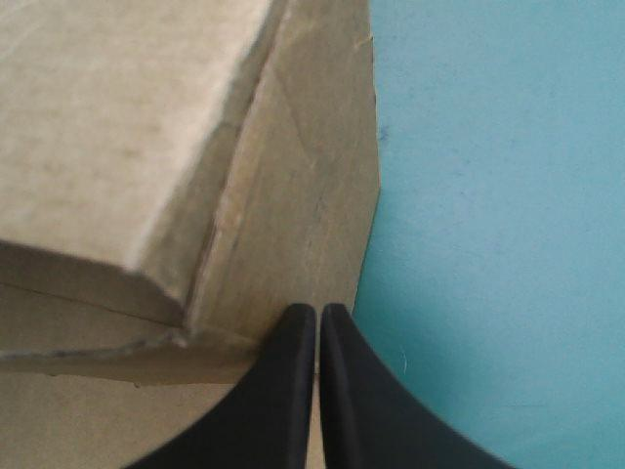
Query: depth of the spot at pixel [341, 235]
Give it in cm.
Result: 17 cm
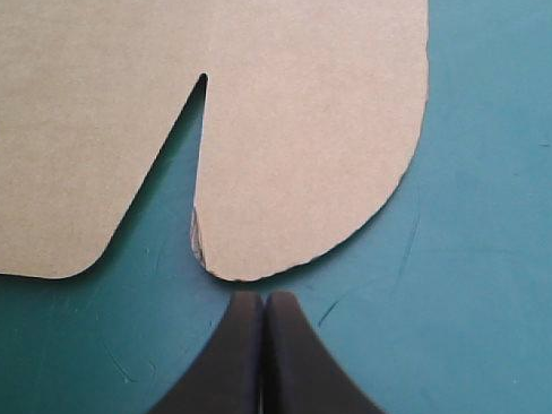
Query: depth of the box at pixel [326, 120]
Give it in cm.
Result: 24 cm
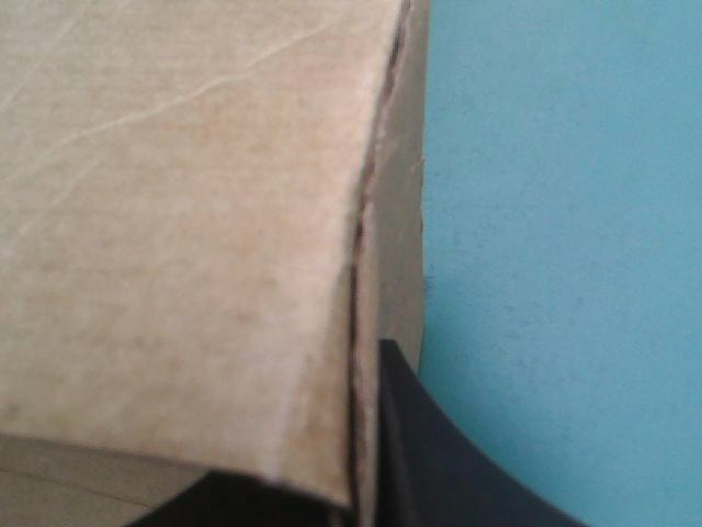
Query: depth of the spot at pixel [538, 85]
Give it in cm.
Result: 27 cm
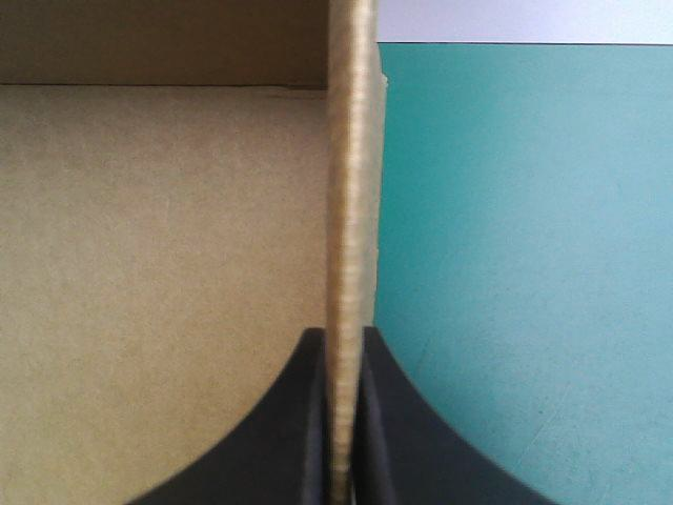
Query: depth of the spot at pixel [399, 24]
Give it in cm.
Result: 53 cm
